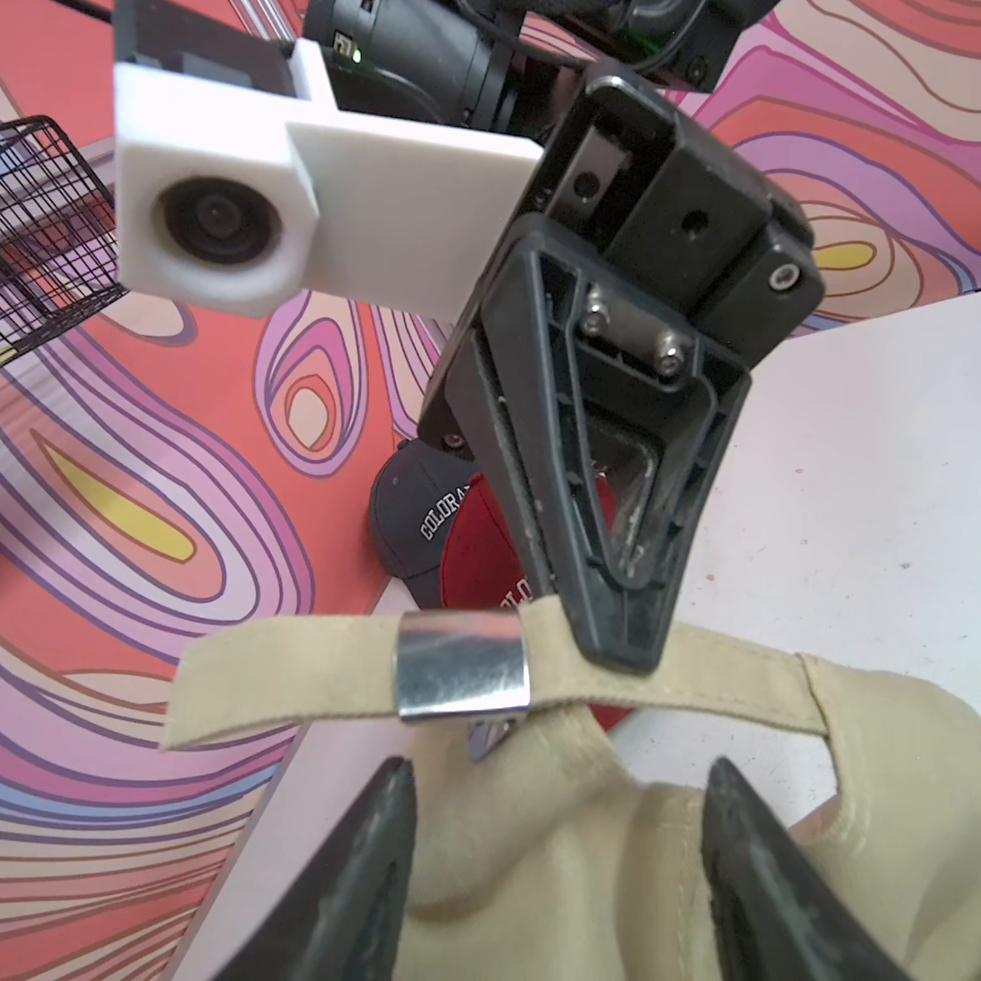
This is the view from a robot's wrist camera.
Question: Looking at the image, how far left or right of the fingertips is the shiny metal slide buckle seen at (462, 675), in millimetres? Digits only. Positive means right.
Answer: -14

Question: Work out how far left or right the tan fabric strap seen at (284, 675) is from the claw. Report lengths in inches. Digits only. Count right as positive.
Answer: -1.7

